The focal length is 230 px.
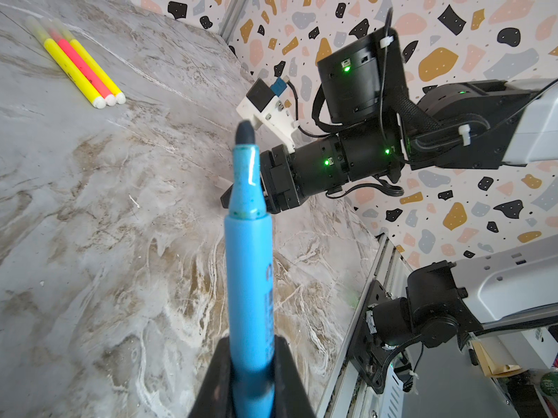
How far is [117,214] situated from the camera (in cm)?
23.6

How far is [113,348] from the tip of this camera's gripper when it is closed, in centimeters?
16.3

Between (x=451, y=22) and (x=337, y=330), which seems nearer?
(x=337, y=330)

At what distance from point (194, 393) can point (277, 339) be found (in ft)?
0.63

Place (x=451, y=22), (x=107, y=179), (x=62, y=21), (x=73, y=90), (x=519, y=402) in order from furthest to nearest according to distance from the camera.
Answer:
(x=519, y=402)
(x=451, y=22)
(x=62, y=21)
(x=73, y=90)
(x=107, y=179)

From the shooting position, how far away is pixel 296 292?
0.35 meters

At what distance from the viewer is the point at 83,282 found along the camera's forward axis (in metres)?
0.19

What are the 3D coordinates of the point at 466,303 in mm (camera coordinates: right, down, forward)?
(237, 114, 321)

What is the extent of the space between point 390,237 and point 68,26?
787mm

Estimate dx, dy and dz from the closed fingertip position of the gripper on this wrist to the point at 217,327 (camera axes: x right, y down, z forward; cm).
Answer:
(-5.7, 6.5, 15.4)

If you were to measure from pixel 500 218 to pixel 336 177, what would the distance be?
52.7 cm

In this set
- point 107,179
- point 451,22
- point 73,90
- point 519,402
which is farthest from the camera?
point 519,402

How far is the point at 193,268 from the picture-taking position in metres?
0.26

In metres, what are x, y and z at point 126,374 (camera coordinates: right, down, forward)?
(-0.125, 0.126, 0.175)

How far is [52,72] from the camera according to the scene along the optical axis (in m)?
0.27

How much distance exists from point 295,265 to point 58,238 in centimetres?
29.8

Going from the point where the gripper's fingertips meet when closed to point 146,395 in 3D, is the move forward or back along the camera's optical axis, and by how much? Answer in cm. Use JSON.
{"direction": "forward", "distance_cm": 8.6}

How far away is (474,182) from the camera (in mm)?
578

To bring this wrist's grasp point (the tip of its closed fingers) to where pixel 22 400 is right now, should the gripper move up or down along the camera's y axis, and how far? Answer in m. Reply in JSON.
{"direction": "down", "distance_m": 0.063}

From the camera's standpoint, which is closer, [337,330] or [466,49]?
[337,330]

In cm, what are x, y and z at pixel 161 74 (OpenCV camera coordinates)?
(-21.1, -22.4, 41.3)

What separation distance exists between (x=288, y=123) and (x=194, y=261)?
0.19m

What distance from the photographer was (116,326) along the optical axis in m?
0.19

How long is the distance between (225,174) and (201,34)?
1.444ft

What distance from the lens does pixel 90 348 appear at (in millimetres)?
169

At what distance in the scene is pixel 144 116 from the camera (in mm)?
333

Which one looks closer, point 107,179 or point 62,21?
point 107,179
